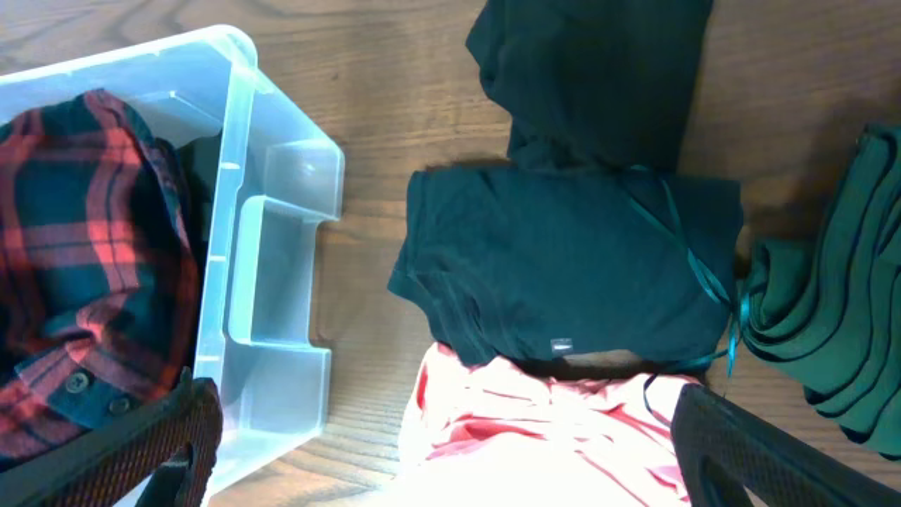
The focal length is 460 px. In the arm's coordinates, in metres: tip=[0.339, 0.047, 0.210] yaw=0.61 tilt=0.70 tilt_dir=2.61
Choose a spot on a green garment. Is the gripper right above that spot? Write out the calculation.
Green garment: at (824, 286)
Spot straight below the gripper: (555, 368)
Error right in the image ≈ 0.131 m
Error up in the image ≈ 0.043 m
Image right, in the arm's axes = (cos(yaw), sin(yaw)) = (cos(0.61), sin(0.61)) = (0.820, 0.573)
Image up, in the arm's axes = (-sin(yaw), cos(yaw)) = (-0.573, 0.820)
Move = error right × image right + error up × image up = 0.131 × (0.820, 0.573) + 0.043 × (-0.573, 0.820) = (0.083, 0.110) m
Goal = tip + move = (0.339, 0.047) + (0.083, 0.110) = (0.422, 0.157) m
Distance to move = √(0.083² + 0.110²) = 0.138 m
Lined up (within 0.02 m)? 0.138 ≥ 0.02, so no
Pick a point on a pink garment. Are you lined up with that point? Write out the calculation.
Pink garment: at (514, 437)
Spot straight below the gripper: (555, 368)
Error right in the image ≈ -0.021 m
Error up in the image ≈ -0.038 m
Image right, in the arm's axes = (cos(yaw), sin(yaw)) = (cos(0.61), sin(0.61)) = (0.820, 0.573)
Image up, in the arm's axes = (-sin(yaw), cos(yaw)) = (-0.573, 0.820)
Move = error right × image right + error up × image up = -0.021 × (0.820, 0.573) + (-0.038) × (-0.573, 0.820) = (0.005, -0.043) m
Goal = tip + move = (0.339, 0.047) + (0.005, -0.043) = (0.344, 0.004) m
Distance to move = √(0.005² + (-0.043)²) = 0.043 m
Lined up (within 0.02 m)? 0.043 ≥ 0.02, so no
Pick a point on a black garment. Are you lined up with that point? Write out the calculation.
Black garment: at (586, 61)
Spot straight below the gripper: (555, 368)
Error right in the image ≈ 0.030 m
Error up in the image ≈ 0.174 m
Image right, in the arm's axes = (cos(yaw), sin(yaw)) = (cos(0.61), sin(0.61)) = (0.820, 0.573)
Image up, in the arm's axes = (-sin(yaw), cos(yaw)) = (-0.573, 0.820)
Move = error right × image right + error up × image up = 0.030 × (0.820, 0.573) + 0.174 × (-0.573, 0.820) = (-0.075, 0.160) m
Goal = tip + move = (0.339, 0.047) + (-0.075, 0.160) = (0.264, 0.207) m
Distance to move = √((-0.075)² + 0.160²) = 0.177 m
Lined up (within 0.02 m)? 0.177 ≥ 0.02, so no
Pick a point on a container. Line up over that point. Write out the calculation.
Container: at (186, 76)
Spot straight below the gripper: (555, 368)
Error right in the image ≈ -0.197 m
Error up in the image ≈ 0.171 m
Image right, in the arm's axes = (cos(yaw), sin(yaw)) = (cos(0.61), sin(0.61)) = (0.820, 0.573)
Image up, in the arm's axes = (-sin(yaw), cos(yaw)) = (-0.573, 0.820)
Move = error right × image right + error up × image up = -0.197 × (0.820, 0.573) + 0.171 × (-0.573, 0.820) = (-0.260, 0.027) m
Goal = tip + move = (0.339, 0.047) + (-0.260, 0.027) = (0.079, 0.074) m
Distance to move = √((-0.260)² + 0.027²) = 0.261 m
Lined up before moving (within 0.02 m)? 0.261 ≥ 0.02, so no
